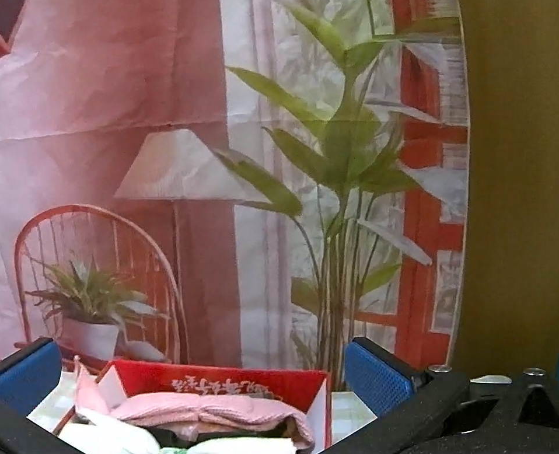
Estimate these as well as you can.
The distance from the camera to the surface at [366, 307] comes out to 742 mm.
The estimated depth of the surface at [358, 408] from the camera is 662 mm.
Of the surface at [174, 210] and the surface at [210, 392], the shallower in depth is the surface at [210, 392].
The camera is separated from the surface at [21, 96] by 748 mm.
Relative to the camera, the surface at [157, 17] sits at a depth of 671 mm.
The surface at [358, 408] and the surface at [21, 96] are 870 mm apart.
